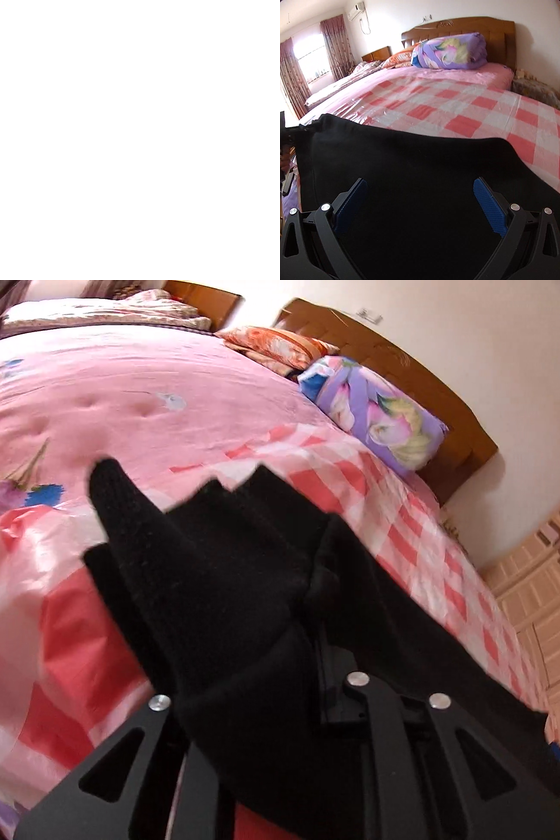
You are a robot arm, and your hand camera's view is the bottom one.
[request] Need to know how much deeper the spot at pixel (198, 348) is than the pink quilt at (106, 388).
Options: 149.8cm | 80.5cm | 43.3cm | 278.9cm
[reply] 43.3cm
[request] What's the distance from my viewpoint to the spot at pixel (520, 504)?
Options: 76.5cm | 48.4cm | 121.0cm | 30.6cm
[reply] 121.0cm
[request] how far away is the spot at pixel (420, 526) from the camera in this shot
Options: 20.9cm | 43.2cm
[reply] 43.2cm
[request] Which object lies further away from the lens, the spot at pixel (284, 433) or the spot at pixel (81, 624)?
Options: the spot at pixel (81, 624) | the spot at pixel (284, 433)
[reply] the spot at pixel (284, 433)
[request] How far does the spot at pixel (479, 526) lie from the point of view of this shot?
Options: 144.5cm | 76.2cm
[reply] 144.5cm
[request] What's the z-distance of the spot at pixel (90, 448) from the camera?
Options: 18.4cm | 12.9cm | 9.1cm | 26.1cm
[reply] 26.1cm
